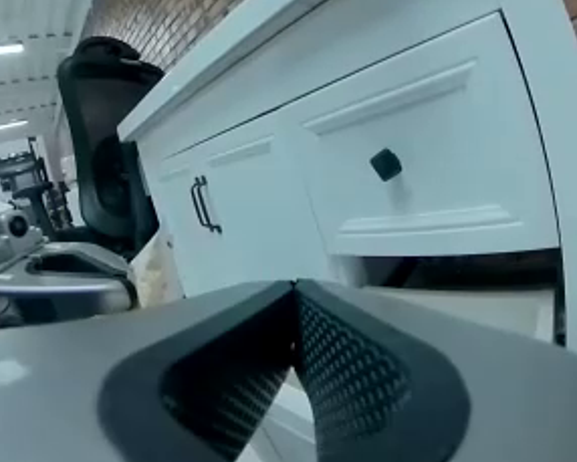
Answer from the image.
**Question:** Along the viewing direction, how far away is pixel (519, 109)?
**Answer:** 20.2 cm.

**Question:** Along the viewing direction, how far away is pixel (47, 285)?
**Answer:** 17.3 cm.

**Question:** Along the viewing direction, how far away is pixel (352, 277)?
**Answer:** 46.5 cm.

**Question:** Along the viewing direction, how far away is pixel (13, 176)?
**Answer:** 349.8 cm.

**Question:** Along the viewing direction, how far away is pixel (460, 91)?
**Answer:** 22.7 cm.

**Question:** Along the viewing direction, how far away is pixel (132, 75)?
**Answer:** 96.9 cm.

